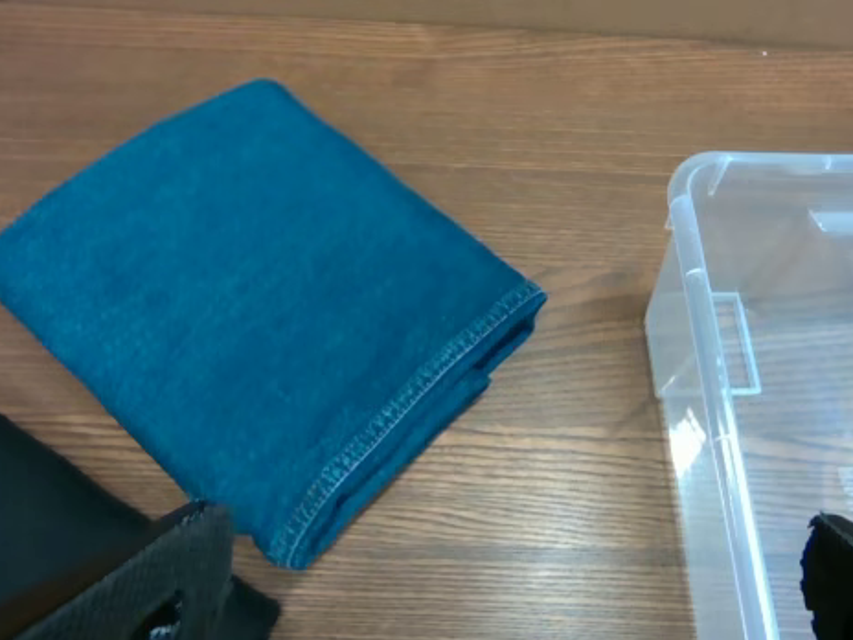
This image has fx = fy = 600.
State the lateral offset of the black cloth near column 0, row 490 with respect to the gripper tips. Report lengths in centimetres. Should be 28.4 centimetres left.
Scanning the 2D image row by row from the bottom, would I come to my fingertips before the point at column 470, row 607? Nope.
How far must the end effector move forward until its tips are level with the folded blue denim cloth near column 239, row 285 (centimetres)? The folded blue denim cloth near column 239, row 285 is 26.1 centimetres ahead.
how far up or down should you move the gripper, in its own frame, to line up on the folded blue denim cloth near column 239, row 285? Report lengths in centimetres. The up/down move of the end effector in its own frame that lines it up with the folded blue denim cloth near column 239, row 285 is 6.4 centimetres down.
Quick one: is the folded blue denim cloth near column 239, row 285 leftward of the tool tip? Yep.
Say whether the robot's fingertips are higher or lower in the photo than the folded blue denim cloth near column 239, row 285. The robot's fingertips are lower in the photo.
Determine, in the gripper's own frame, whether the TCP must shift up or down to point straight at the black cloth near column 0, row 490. For pointing at the black cloth near column 0, row 490, the required vertical shift in the end effector's frame is down.
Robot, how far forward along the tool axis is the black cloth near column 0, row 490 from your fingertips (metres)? About 0.180 metres along the axis.
